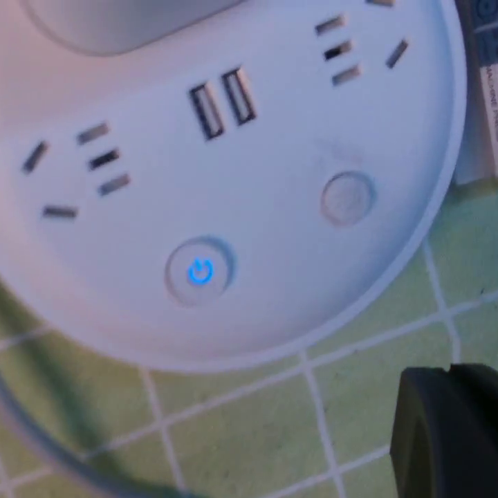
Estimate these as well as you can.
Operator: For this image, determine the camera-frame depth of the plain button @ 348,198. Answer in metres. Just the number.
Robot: 0.171
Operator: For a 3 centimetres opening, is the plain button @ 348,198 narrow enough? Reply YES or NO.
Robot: YES
